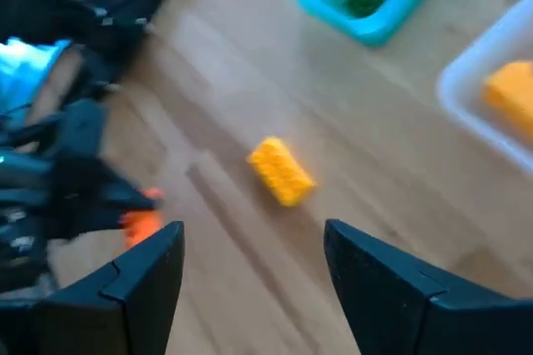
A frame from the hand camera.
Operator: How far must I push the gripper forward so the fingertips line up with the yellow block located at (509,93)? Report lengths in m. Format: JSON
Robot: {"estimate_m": 0.126}
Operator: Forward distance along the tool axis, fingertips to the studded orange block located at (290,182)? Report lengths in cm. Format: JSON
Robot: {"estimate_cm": 18.7}
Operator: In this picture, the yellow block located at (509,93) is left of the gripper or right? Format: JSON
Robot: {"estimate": "right"}
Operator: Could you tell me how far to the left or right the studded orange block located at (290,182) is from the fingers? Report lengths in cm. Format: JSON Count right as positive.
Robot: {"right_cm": 4.9}
